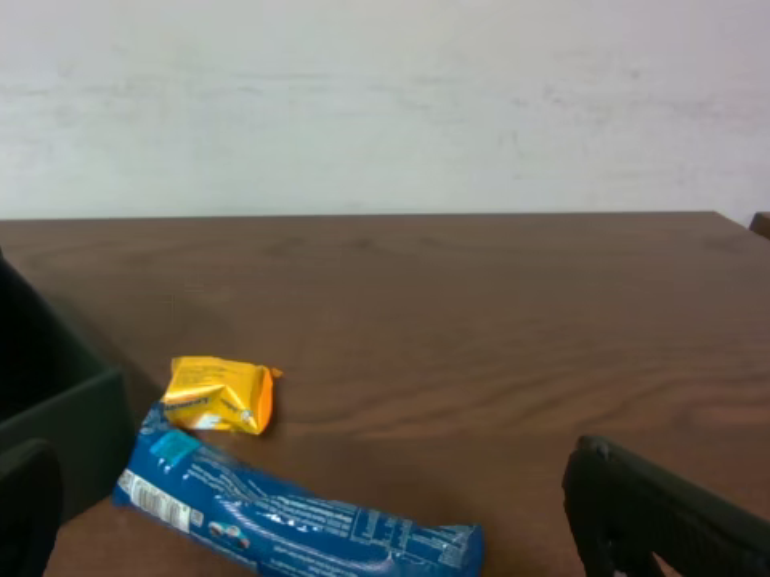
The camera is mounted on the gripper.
wrist view, fingers at the blue packet located at [291, 534], up or down?
Down.
In the direction the fingers point, how far is the blue packet located at [291, 534] ahead of the jaws?
~8.6cm.
Project the fingertip-to-yellow packet located at [215, 399] vector onto the approach axis: how long is it?
~18.0cm.
